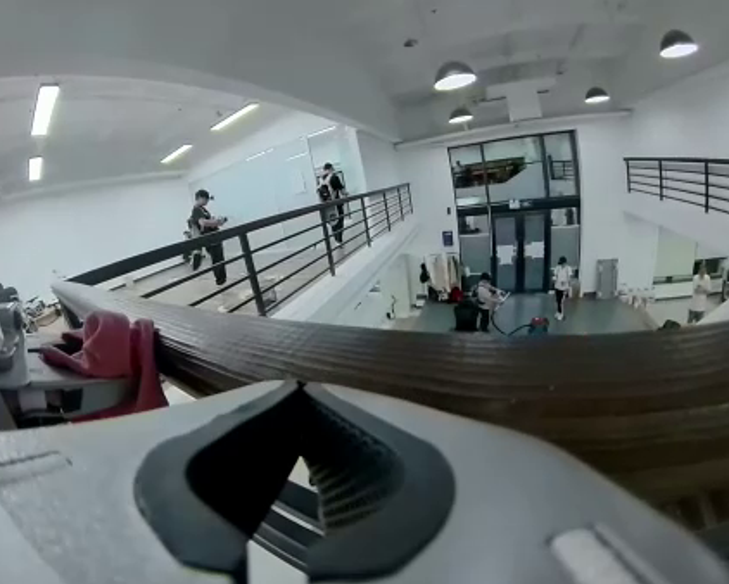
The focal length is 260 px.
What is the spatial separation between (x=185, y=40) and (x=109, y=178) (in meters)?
5.570

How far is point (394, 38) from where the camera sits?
311.9 centimetres

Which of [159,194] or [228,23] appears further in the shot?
[159,194]

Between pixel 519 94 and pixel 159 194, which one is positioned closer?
pixel 519 94

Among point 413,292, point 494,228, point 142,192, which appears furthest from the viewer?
point 413,292

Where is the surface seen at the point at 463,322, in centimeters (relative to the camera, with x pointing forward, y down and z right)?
(541.9, 63.3, 203.5)

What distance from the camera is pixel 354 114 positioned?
3.426 metres

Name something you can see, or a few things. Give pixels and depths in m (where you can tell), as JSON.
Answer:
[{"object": "cloth", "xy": [114, 349], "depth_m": 0.140}, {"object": "handrail", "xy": [482, 363]}]

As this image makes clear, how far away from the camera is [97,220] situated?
12.875ft

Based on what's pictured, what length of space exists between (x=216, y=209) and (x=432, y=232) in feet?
19.725

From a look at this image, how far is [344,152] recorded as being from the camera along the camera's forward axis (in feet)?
14.249

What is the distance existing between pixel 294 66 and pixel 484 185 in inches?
244.02

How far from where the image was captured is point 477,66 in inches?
168.20

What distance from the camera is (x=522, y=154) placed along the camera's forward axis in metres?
6.096

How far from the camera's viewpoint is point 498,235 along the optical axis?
7.158m

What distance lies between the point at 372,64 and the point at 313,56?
2.175 m

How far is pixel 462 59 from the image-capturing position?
396.5cm

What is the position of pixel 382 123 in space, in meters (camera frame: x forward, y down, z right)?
(4.653, -3.336, 0.491)
